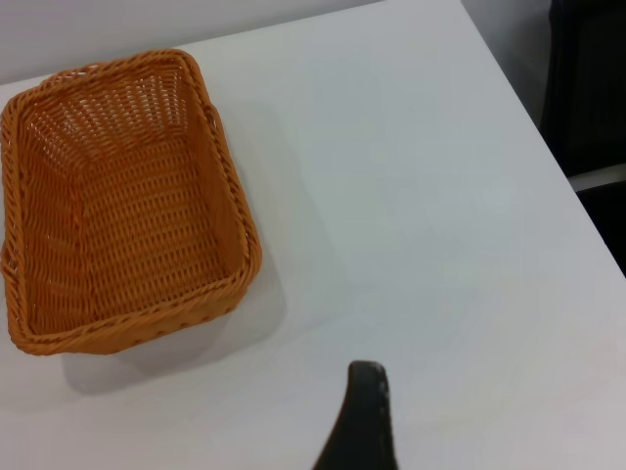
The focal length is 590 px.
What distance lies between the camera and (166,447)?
0.477 m

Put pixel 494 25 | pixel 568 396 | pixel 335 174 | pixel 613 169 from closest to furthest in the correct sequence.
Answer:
pixel 568 396 → pixel 335 174 → pixel 494 25 → pixel 613 169

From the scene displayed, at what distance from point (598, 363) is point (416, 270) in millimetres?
164

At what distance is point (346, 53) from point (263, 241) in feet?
0.914

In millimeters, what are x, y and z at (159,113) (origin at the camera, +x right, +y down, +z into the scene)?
(-164, -142, 666)

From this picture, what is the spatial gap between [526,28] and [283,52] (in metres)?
0.384

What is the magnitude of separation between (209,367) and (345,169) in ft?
0.802

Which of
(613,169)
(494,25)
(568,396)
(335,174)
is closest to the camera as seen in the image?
(568,396)

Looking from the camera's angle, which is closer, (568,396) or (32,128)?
(568,396)

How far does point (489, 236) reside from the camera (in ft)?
1.829

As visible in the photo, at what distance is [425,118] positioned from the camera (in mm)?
645

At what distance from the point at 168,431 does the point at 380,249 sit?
244 millimetres

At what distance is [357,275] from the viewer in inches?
21.54

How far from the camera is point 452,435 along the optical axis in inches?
18.19

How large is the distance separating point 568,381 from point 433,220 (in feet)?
0.602

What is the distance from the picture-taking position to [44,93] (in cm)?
62.0

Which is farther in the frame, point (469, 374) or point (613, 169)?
point (613, 169)

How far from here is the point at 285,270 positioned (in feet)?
1.826

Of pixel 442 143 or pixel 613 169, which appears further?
pixel 613 169

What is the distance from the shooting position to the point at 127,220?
60.3 centimetres

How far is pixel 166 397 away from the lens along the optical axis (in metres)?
0.500

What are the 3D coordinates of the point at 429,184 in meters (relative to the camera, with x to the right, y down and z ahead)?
(0.123, -0.056, 0.597)

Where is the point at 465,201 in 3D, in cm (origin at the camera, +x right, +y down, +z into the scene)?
(15.4, -3.8, 58.2)
